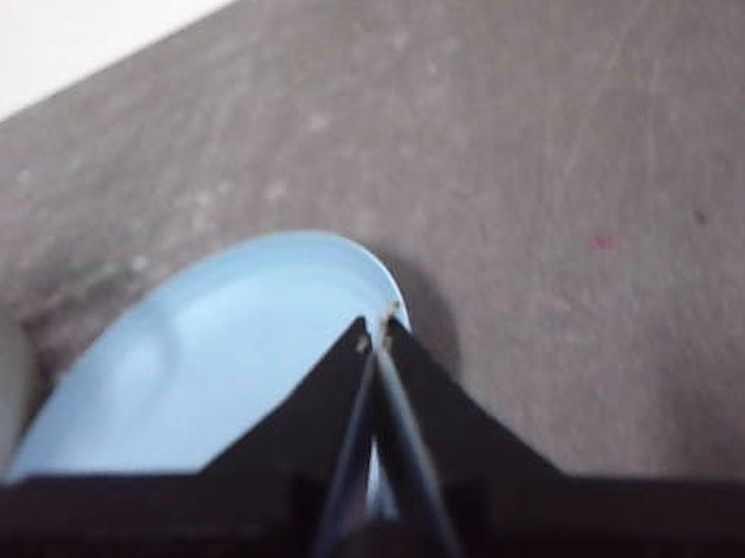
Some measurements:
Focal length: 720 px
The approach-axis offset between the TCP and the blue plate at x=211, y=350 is 18.9cm.
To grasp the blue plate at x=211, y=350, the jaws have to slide left.
